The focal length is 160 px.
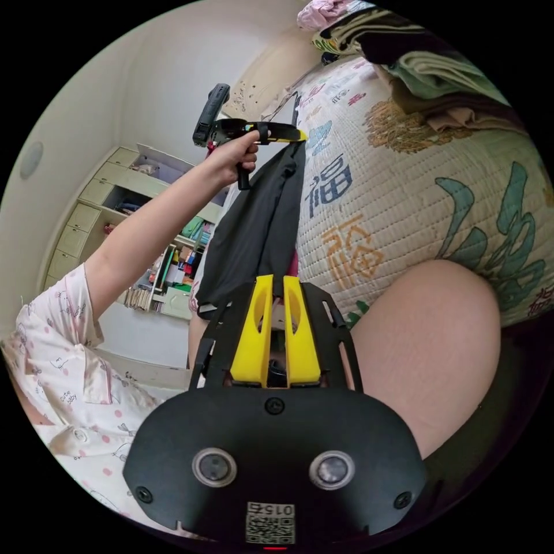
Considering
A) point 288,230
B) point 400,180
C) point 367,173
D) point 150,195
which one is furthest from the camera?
point 150,195

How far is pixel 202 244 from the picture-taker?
9.221 ft

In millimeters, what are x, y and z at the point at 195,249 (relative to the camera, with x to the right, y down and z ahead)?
(-1304, -540, 2489)

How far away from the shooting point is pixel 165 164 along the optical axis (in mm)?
2507

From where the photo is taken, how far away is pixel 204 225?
3066 millimetres

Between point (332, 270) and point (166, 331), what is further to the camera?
point (166, 331)

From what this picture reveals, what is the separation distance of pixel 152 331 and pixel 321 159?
3701 millimetres

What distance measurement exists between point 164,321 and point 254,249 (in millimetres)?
3443

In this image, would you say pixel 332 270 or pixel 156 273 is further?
pixel 156 273

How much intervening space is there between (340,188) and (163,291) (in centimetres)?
315.6

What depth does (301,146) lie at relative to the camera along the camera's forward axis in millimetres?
327

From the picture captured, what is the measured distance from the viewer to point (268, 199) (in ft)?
1.081

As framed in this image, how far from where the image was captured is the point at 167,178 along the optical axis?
8.897 ft

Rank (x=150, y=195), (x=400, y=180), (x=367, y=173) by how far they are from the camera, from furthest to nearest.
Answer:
(x=150, y=195), (x=367, y=173), (x=400, y=180)

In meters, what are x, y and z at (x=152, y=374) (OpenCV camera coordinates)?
(-2.123, 1.613, 2.080)

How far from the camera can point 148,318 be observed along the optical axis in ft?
8.641

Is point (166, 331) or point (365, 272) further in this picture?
point (166, 331)

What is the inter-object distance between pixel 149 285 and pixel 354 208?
3233mm

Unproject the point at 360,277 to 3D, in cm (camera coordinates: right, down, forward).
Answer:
(9.9, -0.5, 17.4)

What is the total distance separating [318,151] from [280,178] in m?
0.103

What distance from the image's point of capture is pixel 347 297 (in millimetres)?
199

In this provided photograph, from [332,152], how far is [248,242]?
0.239 m

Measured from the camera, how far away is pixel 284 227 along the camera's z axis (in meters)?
0.262
